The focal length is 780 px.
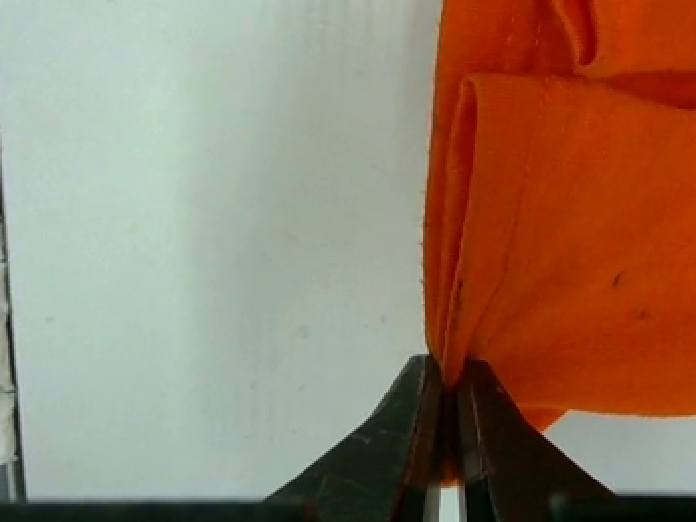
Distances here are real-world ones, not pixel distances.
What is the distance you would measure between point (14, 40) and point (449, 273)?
0.134 meters

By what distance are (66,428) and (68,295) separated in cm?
4.8

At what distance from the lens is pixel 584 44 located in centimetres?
15.9

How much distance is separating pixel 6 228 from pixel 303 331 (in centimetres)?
8.9

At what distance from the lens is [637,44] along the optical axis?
15.7cm

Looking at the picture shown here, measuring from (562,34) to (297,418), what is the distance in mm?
137

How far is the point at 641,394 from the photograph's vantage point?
17.7 centimetres

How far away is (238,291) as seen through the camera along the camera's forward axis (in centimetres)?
22.6

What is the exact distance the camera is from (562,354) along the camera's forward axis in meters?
0.172

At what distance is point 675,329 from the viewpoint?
0.172 meters

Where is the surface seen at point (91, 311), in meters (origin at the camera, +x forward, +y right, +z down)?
(0.238, -0.074, 0.015)

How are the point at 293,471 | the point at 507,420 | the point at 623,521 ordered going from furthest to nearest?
the point at 293,471 → the point at 507,420 → the point at 623,521

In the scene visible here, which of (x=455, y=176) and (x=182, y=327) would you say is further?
(x=182, y=327)

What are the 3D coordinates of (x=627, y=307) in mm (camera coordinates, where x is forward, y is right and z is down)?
(171, 64, 11)

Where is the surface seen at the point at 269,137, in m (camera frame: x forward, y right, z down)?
(0.205, -0.020, -0.032)

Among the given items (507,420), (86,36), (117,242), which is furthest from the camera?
(117,242)

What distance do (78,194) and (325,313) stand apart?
0.245 ft

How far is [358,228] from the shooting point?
0.210m

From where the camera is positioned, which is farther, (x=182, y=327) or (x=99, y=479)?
(x=99, y=479)

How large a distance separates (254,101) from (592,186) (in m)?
0.088

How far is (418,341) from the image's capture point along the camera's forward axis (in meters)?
0.220

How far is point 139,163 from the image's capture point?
0.709 feet

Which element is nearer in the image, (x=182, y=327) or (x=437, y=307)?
(x=437, y=307)
